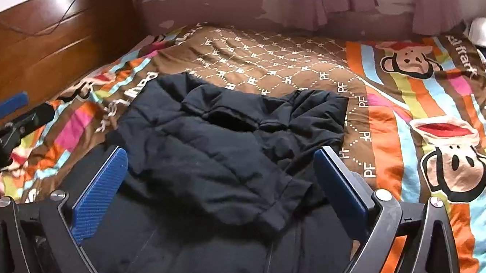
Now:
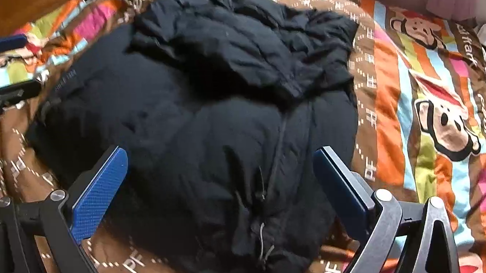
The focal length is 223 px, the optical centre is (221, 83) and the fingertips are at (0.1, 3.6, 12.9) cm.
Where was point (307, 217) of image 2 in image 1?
out of view
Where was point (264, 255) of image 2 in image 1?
out of view
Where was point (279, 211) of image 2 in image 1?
out of view
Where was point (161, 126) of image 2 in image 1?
[144, 272]
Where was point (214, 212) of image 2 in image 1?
out of view
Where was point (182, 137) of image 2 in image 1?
out of view
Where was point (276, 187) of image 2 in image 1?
out of view
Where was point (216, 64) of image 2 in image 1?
[189, 205]
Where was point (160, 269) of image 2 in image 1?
out of view
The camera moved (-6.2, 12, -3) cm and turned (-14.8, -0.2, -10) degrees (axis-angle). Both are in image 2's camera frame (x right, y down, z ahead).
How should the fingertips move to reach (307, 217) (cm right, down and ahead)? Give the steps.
In image 1: out of view, so can't triangulate
Estimated depth ≈ 20.9 cm
Right of the camera ≈ 9.9 cm
Down from the camera ≈ 15.4 cm
From the fingertips = (right, down, depth) − fingertips = (9.9, 15.4, 20.9) − (0.1, 3.6, 12.9) = (9.8, 11.8, 8.0) cm
Is that point where the fingertips would close? no
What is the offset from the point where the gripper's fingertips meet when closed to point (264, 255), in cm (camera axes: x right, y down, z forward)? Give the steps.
In image 1: out of view, so can't triangulate
Estimated depth ≈ 19.1 cm
Right of the camera ≈ 4.8 cm
Down from the camera ≈ 19.3 cm
From the fingertips = (right, down, depth) − fingertips = (4.8, 19.3, 19.1) − (0.1, 3.6, 12.9) = (4.7, 15.7, 6.2) cm
Is that point where the fingertips would close? no
